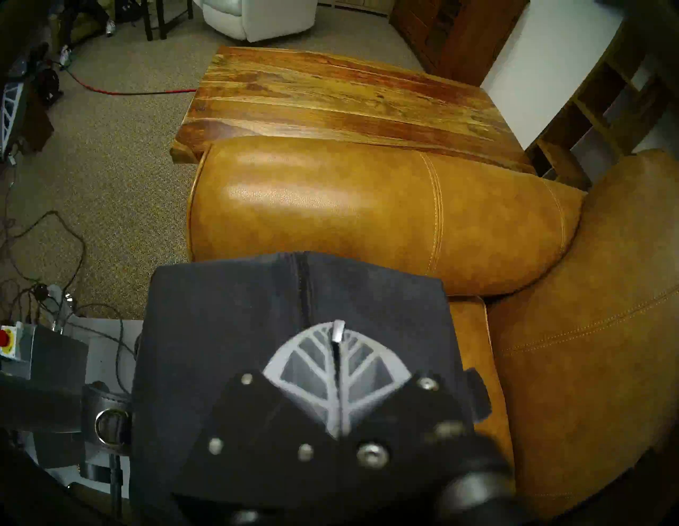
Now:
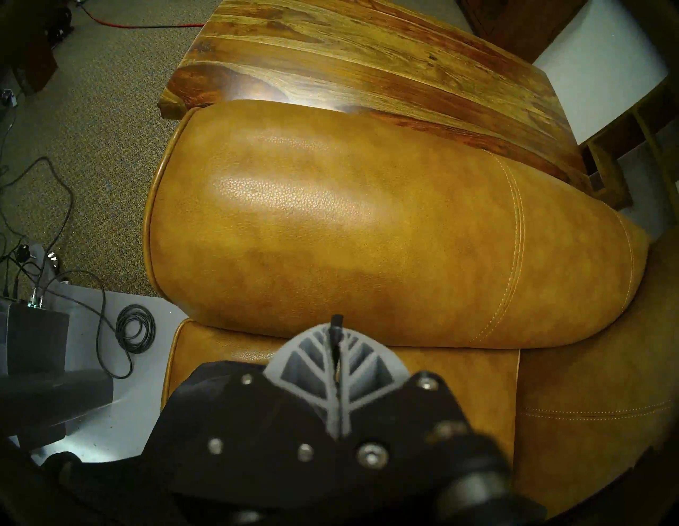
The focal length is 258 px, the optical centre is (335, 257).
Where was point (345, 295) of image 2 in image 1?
[322, 241]
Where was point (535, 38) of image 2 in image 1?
[479, 59]
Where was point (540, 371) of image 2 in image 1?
[505, 315]
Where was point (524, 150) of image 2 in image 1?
[465, 155]
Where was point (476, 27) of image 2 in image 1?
[425, 63]
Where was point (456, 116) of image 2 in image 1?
[403, 138]
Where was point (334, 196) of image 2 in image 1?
[306, 180]
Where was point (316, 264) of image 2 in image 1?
[300, 221]
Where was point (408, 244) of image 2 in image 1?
[357, 204]
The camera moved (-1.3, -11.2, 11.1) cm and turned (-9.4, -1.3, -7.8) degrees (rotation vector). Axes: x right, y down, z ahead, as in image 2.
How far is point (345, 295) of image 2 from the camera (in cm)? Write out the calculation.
In image 1: (322, 241)
Lens distortion: small
Without the rotation = (322, 241) rotated by (9.4, 1.3, 7.8) degrees = (333, 197)
Shift in y = 197 - 295 = -98 px
Pixels from centre = 197 - 257 = -60 px
Depth = (focal length · move down - pixels from centre · move ahead) / shift = (258 · (-11.2) - (-60) · 11.1) / (-98) = (-2889.6 - (-666)) / (-98) = -2223.6 / (-98) = 22.7 cm
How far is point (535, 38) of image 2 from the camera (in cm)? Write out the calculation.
In image 1: (479, 59)
Lens distortion: too large to triangulate
Depth ≈ 134.5 cm
